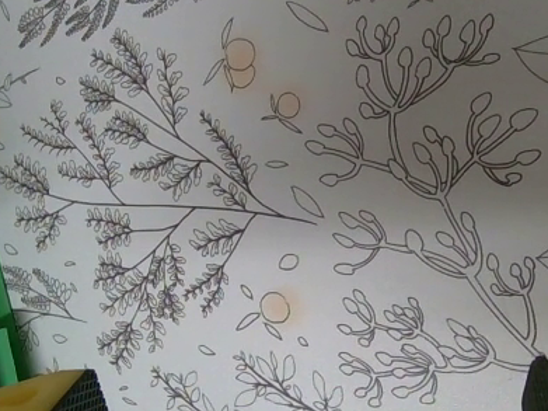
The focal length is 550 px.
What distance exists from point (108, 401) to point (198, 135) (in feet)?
0.312

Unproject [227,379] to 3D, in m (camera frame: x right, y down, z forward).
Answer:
(-0.013, 0.050, 0.162)

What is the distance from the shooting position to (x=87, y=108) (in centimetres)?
17.7

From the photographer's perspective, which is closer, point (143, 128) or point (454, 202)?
point (454, 202)

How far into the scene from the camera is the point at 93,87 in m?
0.175

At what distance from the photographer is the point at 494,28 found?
11.7 centimetres

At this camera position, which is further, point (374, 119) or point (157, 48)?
point (157, 48)

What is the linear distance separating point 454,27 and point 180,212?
9.2 centimetres

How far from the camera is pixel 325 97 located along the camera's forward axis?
13.8cm

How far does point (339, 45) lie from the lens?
0.135 meters

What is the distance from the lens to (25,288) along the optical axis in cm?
20.0

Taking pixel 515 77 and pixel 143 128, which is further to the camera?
pixel 143 128

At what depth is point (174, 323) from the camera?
0.169 m

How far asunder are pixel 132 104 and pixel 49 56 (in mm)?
39

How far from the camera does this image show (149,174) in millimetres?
168

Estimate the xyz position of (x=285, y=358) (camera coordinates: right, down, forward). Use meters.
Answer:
(0.003, 0.042, 0.152)

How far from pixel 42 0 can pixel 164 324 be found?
0.113 metres

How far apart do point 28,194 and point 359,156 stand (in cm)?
12.1

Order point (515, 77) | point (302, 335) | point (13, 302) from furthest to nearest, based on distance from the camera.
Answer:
point (13, 302), point (302, 335), point (515, 77)

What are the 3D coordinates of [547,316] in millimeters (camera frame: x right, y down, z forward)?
(61, 25, 118)

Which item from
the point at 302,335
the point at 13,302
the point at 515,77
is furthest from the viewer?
the point at 13,302

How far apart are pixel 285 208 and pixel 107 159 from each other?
0.064m

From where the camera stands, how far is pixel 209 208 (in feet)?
0.521
